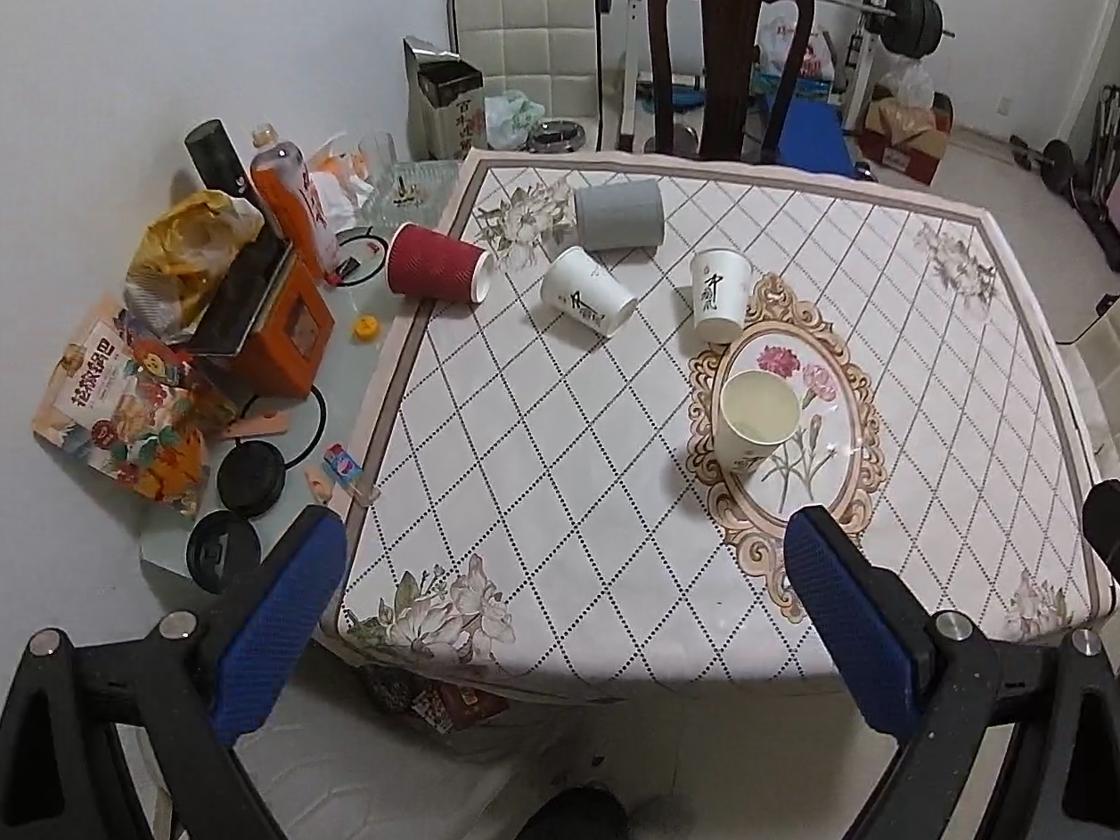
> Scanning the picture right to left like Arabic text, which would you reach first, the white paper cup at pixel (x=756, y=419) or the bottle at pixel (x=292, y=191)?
the white paper cup
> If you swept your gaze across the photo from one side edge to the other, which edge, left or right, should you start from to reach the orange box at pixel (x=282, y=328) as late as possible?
right
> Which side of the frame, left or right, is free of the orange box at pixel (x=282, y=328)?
right
